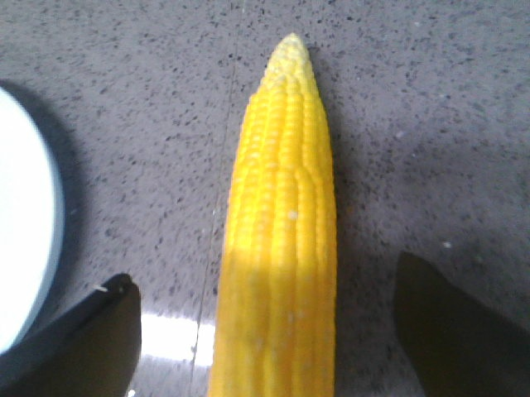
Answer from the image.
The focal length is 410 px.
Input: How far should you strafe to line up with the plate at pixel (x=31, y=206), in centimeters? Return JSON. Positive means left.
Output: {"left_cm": 12.7}
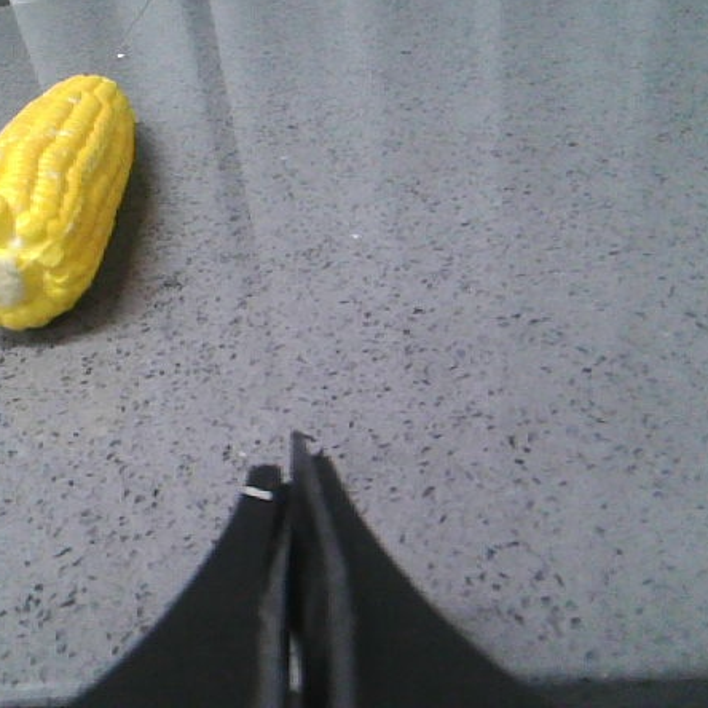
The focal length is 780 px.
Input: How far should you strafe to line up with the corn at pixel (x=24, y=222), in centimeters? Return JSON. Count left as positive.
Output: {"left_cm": 7.9}
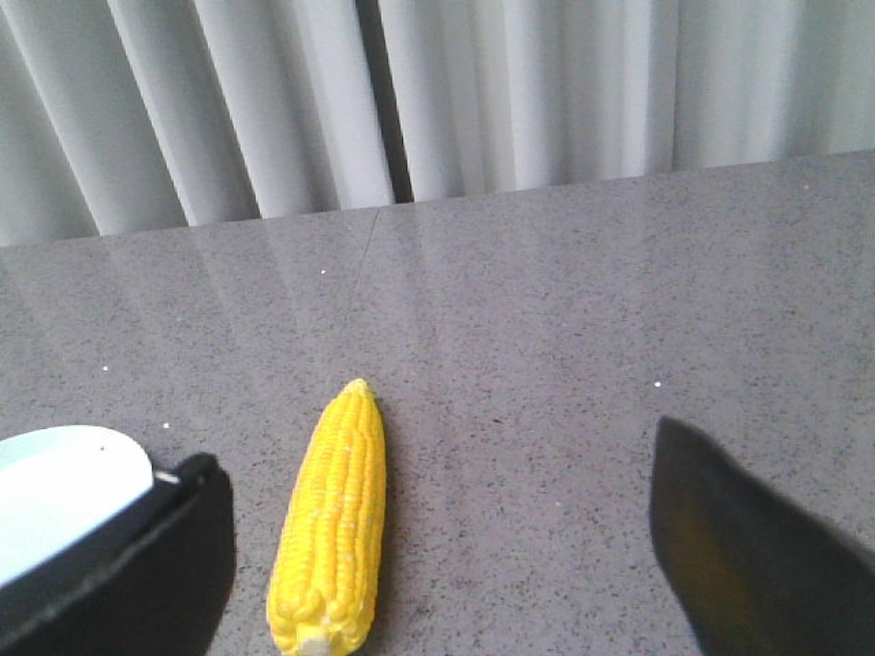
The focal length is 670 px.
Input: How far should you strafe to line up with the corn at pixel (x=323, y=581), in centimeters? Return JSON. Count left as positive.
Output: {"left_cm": 5.2}
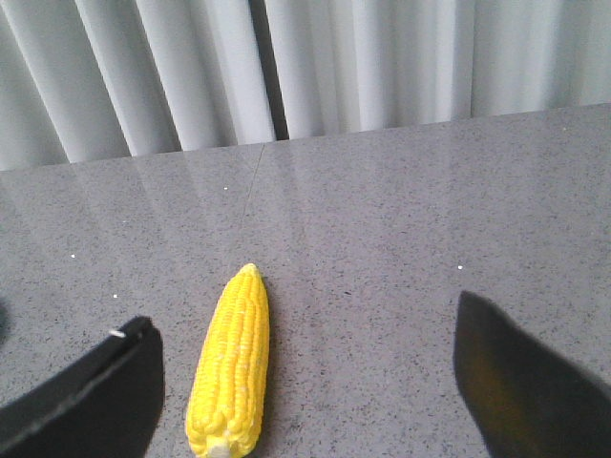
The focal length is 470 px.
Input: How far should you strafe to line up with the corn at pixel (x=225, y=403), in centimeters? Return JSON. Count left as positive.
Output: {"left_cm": 5.1}
